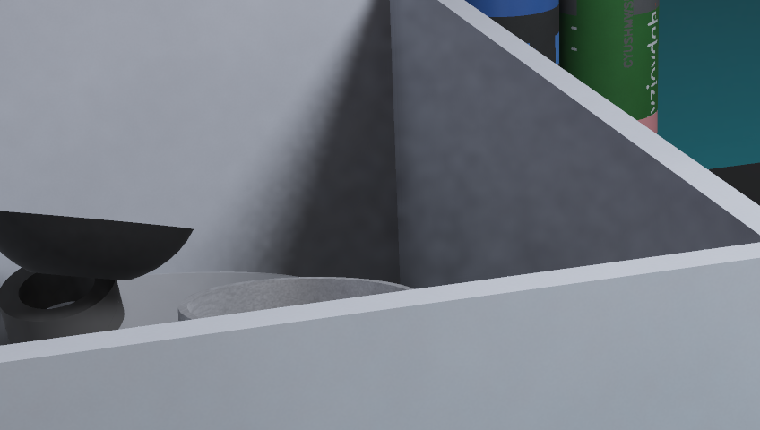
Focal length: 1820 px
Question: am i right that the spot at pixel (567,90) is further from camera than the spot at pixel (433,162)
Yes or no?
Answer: no

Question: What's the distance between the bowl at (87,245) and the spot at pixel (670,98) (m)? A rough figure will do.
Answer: 0.60

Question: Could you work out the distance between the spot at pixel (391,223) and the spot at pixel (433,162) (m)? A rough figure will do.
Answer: 0.08

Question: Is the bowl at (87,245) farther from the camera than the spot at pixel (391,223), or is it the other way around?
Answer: spot at pixel (391,223)

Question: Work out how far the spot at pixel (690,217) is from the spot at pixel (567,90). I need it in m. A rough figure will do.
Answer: 0.11

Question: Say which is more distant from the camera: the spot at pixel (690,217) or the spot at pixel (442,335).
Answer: spot at pixel (690,217)

